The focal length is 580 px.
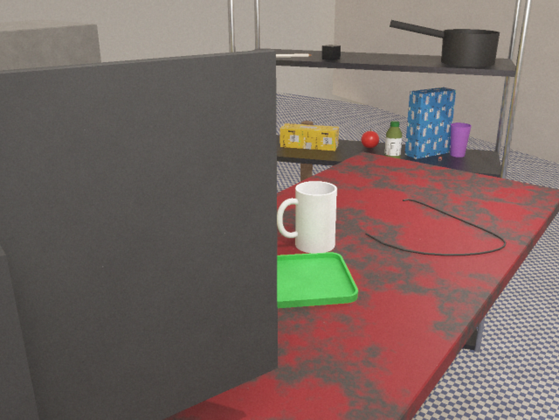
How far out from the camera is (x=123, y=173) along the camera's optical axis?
1.438 feet

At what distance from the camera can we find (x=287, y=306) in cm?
84.5

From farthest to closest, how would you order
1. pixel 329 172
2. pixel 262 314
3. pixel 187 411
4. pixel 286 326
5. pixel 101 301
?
pixel 329 172 > pixel 286 326 > pixel 187 411 > pixel 262 314 > pixel 101 301

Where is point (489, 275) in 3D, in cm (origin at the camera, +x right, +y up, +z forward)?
(33.9, -10.5, 93.1)

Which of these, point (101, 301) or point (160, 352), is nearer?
point (101, 301)

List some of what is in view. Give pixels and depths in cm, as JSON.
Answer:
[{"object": "tray", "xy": [314, 280], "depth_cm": 91.3}, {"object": "mug", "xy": [312, 217], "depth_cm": 98.3}]

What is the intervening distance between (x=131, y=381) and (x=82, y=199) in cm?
17.1

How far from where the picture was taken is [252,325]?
56.1 centimetres

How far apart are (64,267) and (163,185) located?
0.10 m

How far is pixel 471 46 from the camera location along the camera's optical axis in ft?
5.67

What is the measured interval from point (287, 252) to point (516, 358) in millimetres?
1358

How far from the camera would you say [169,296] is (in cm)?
49.6

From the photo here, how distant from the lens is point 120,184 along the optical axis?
439 millimetres

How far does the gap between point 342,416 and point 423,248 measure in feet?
1.49

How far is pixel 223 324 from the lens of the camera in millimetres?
539

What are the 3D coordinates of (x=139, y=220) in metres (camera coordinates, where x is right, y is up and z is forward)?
(-0.109, -0.008, 0.458)

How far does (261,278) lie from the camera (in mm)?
549

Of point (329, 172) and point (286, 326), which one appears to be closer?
point (286, 326)
